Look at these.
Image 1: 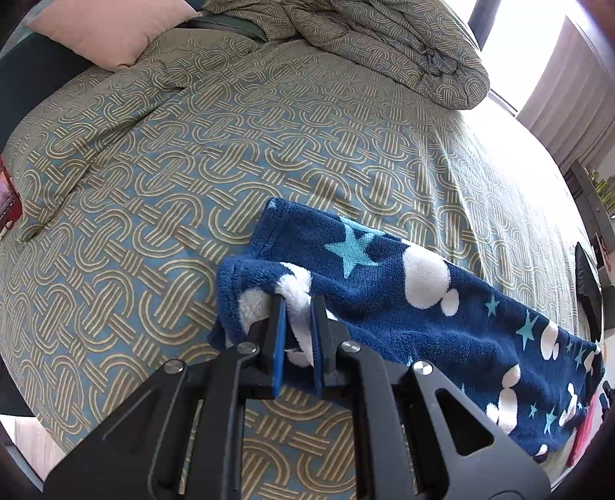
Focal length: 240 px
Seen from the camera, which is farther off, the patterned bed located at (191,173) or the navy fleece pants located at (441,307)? The patterned bed
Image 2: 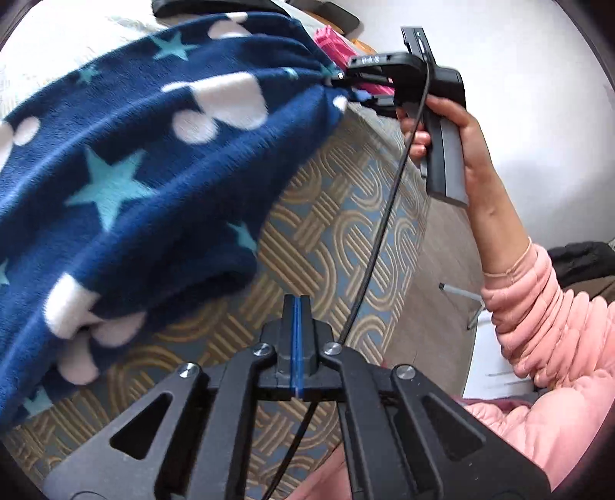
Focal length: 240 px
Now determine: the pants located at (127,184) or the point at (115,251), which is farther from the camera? The pants located at (127,184)
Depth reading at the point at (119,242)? 7.1 centimeters
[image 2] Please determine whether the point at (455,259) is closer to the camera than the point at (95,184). No
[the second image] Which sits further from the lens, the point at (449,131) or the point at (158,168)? The point at (449,131)
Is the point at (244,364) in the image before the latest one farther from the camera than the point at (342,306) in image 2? No
